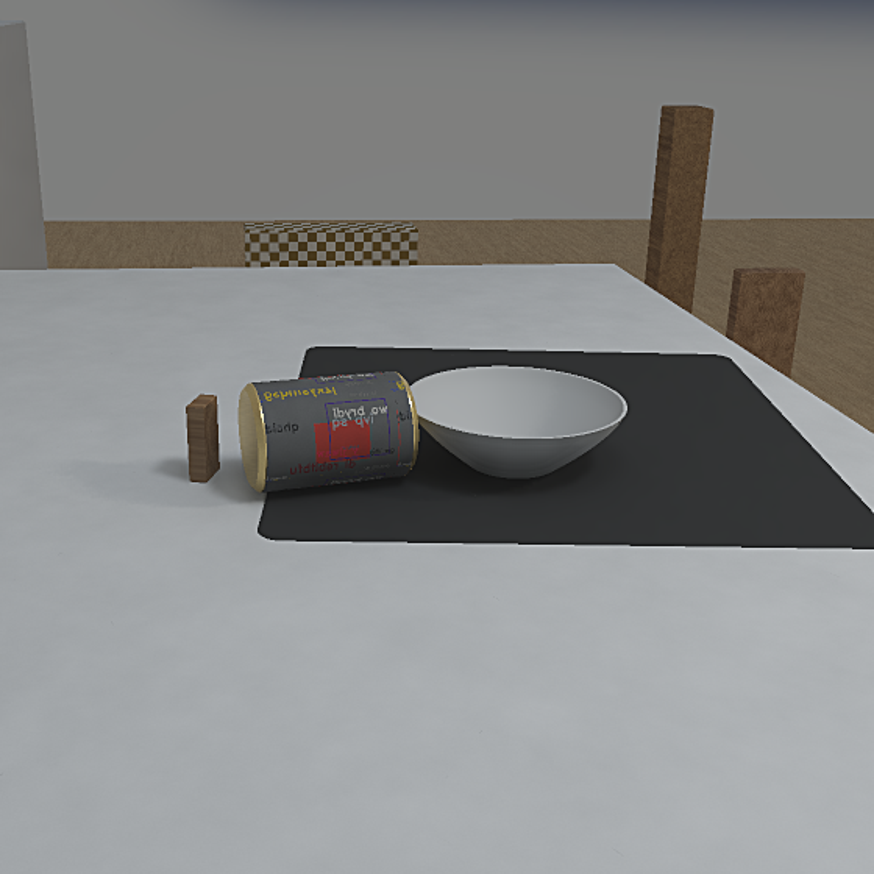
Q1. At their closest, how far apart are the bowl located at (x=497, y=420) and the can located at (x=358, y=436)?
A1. about 0.5 cm

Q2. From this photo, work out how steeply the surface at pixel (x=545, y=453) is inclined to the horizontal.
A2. about 49°

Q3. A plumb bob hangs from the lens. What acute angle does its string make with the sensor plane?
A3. about 21°

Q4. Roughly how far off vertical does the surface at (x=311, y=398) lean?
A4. about 59°

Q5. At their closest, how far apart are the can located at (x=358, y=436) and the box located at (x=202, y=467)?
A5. about 1.5 cm

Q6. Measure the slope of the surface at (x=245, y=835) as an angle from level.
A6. about 0°

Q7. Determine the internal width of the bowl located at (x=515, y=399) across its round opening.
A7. about 15.5 cm

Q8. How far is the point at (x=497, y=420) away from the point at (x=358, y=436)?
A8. about 16.2 cm

